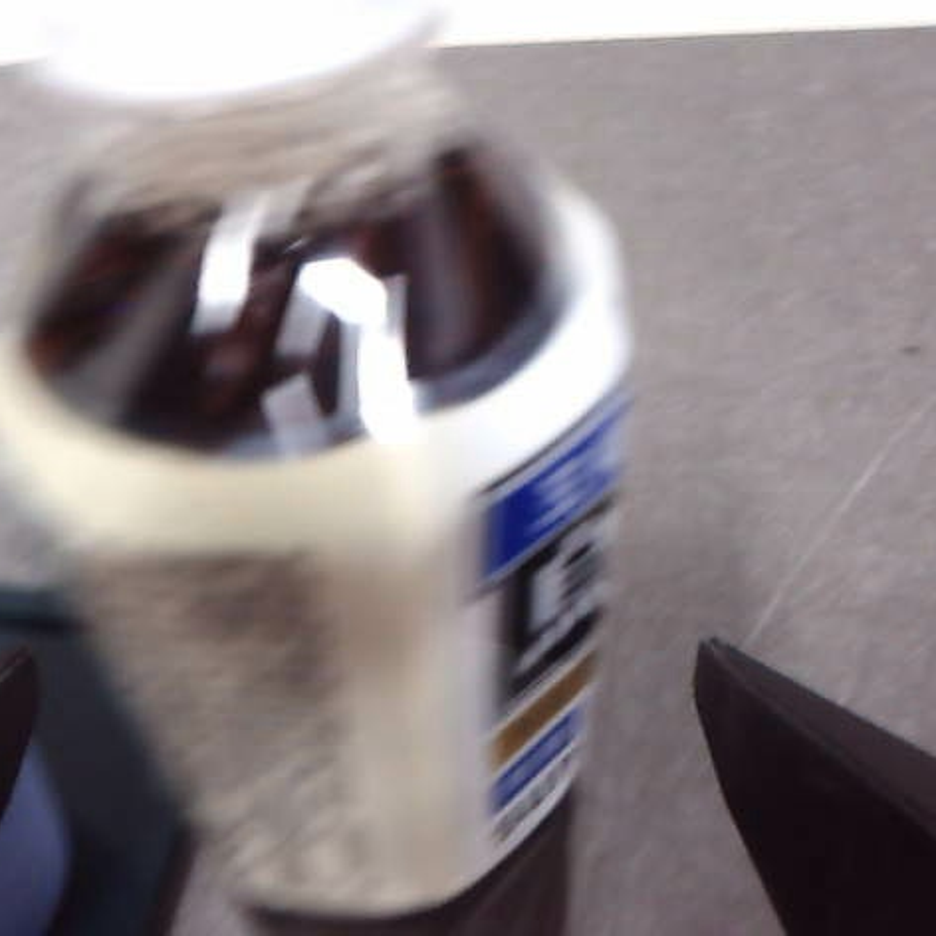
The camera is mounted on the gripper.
What lateral offset do the fingertips have to make up to be aligned with the bottle at (332, 518)?
Left 0.3 cm.
Is it an upward or downward move in the gripper's image to point at the bottle at (332, 518)?
Up.
